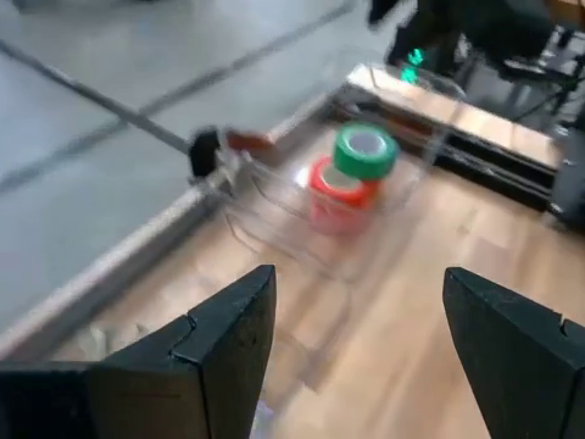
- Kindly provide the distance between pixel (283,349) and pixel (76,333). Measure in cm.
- 16.4cm
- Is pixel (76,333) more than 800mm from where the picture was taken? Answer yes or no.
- no
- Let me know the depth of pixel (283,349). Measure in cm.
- 32.9cm
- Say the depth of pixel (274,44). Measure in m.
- 2.634m
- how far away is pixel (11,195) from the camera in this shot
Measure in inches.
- 62.2in
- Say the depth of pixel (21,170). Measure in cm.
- 167.5cm
